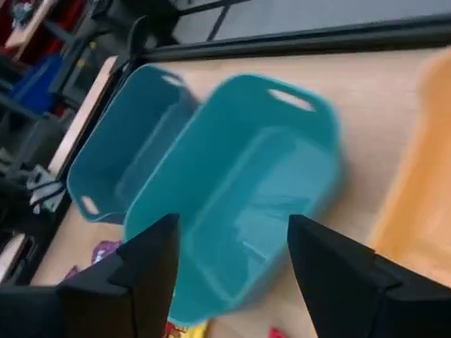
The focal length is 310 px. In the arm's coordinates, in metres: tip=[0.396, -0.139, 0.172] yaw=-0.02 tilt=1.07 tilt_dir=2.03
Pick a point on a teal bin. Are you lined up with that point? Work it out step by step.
Teal bin: pixel (248, 172)
Where the gripper would land if it went straight down: (369, 286)
Error right in the picture ≈ -0.092 m
Error up in the picture ≈ 0.128 m
Picture right, in the arm's axes = (cos(yaw), sin(yaw)) = (cos(-0.02), sin(-0.02)) = (1.000, -0.020)
Picture up, in the arm's axes = (-sin(yaw), cos(yaw)) = (0.020, 1.000)
Move = error right × picture right + error up × picture up = -0.092 × (1.000, -0.020) + 0.128 × (0.020, 1.000) = (-0.089, 0.130) m
Target = tip + move = (0.396, -0.139) + (-0.089, 0.130) = (0.307, -0.009) m
Distance to move = √((-0.089)² + 0.130²) = 0.158 m
Lined up (within 0.02 m)? 0.158 ≥ 0.02, so no
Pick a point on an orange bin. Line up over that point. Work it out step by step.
Orange bin: pixel (441, 230)
Where the gripper would land if it went straight down: (369, 286)
Error right in the picture ≈ 0.054 m
Error up in the picture ≈ 0.031 m
Picture right, in the arm's axes = (cos(yaw), sin(yaw)) = (cos(-0.02), sin(-0.02)) = (1.000, -0.020)
Picture up, in the arm's axes = (-sin(yaw), cos(yaw)) = (0.020, 1.000)
Move = error right × picture right + error up × picture up = 0.054 × (1.000, -0.020) + 0.031 × (0.020, 1.000) = (0.055, 0.030) m
Target = tip + move = (0.396, -0.139) + (0.055, 0.030) = (0.451, -0.109) m
Distance to move = √(0.055² + 0.030²) = 0.063 m
Lined up to begin with (within 0.02 m)? 0.063 ≥ 0.02, so no
